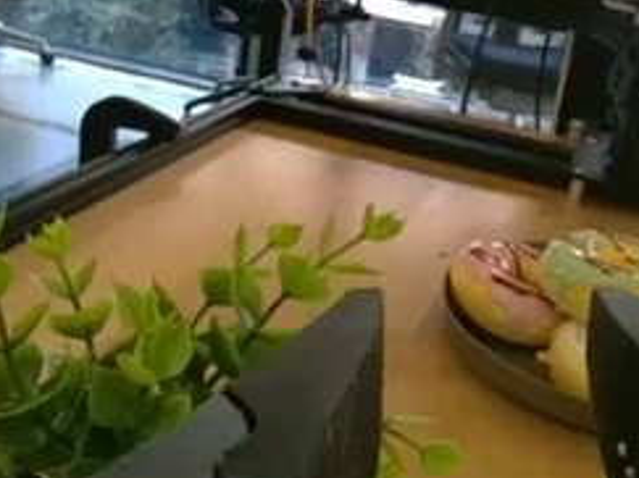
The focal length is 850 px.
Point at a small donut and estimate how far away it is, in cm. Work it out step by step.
Position in the image: (503, 303)
Edges: (464, 310), (533, 284)
Size in pixels = sqrt((533 - 464)**2 + (310 - 284)**2) = 74 px
Real size ~ 4.2 cm
Depth = focal length * real size / size in pixels = 850 * 4.2 / 74 = 48.2 cm
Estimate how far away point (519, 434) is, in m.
0.41
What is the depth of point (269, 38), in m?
2.50
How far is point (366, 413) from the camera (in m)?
0.09
